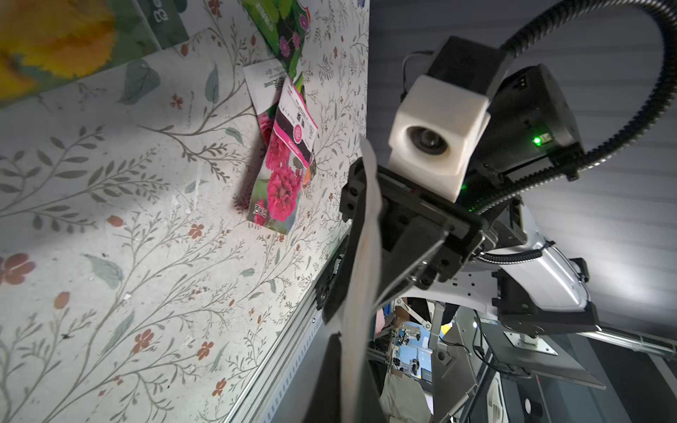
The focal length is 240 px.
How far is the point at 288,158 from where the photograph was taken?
32.1 centimetres

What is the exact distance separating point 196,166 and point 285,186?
0.13 meters

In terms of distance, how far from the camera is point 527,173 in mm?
170

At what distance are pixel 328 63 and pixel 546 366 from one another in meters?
0.91

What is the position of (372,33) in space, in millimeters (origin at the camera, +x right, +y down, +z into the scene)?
(90, -436, 621)

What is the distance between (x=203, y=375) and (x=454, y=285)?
1.243 ft

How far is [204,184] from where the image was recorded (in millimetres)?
218

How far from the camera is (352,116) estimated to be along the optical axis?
552 millimetres

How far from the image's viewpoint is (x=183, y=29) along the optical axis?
18.0cm

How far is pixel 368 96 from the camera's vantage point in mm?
688

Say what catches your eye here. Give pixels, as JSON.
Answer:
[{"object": "packet", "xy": [363, 256]}]

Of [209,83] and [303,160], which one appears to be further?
[303,160]

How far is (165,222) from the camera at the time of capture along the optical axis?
0.19 m

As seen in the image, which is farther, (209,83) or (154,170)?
(209,83)

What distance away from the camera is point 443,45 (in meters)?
0.10

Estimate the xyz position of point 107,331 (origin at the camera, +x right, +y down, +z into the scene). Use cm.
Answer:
(-16.0, 7.8, 16.4)

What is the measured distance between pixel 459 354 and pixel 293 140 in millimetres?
903

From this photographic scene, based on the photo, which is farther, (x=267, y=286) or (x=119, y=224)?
(x=267, y=286)
